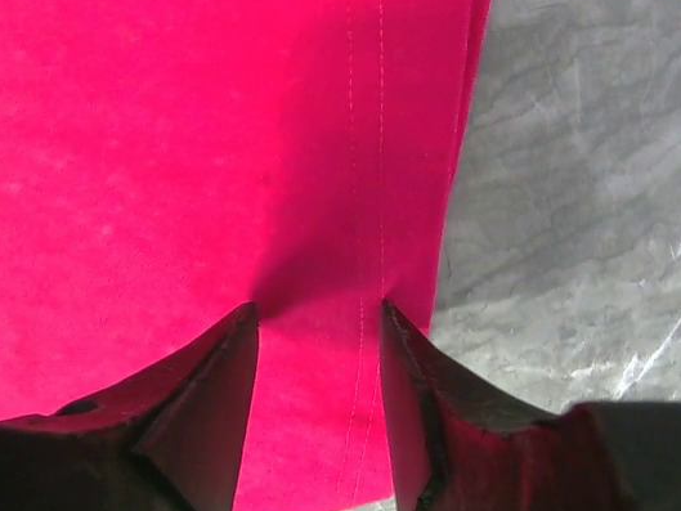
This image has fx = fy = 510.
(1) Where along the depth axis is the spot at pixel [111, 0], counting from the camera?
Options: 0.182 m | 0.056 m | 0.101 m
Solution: 0.101 m
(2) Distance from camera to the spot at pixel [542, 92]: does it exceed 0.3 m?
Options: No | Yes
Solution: No
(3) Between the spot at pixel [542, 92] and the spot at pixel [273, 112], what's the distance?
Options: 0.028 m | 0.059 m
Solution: 0.059 m
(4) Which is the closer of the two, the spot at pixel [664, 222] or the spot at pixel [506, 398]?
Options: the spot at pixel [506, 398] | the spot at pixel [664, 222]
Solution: the spot at pixel [506, 398]
